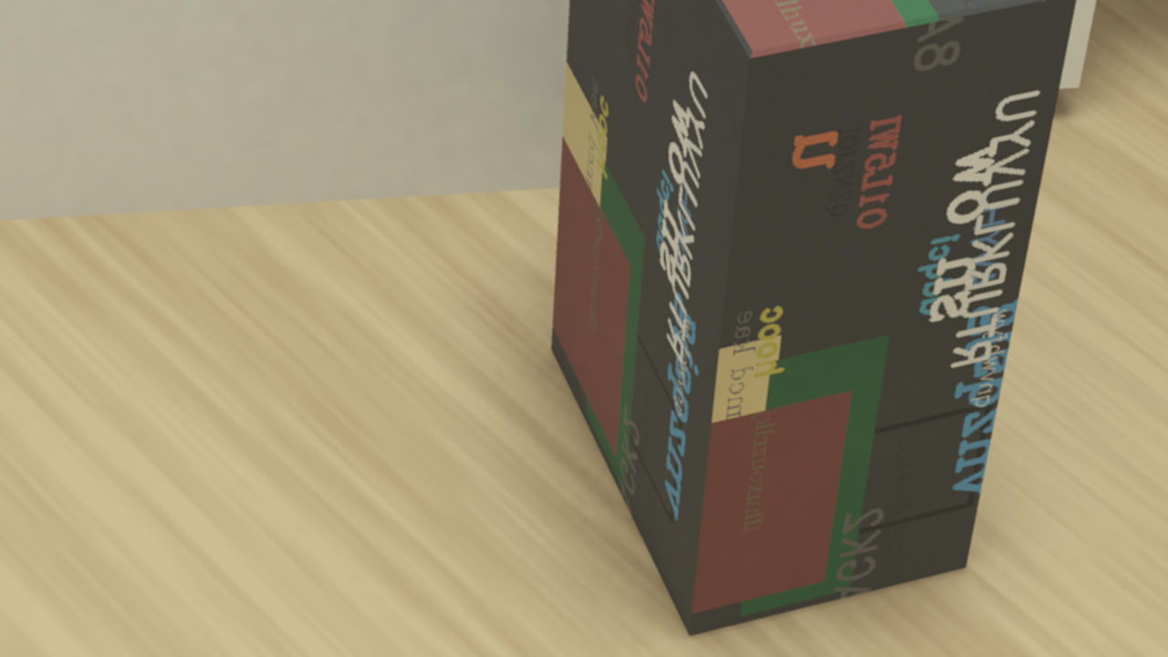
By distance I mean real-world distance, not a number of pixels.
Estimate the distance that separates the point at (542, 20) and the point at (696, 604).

I get 153 mm.

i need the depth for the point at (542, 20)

Around 758 mm.

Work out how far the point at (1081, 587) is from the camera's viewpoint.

Somewhere near 711 mm.

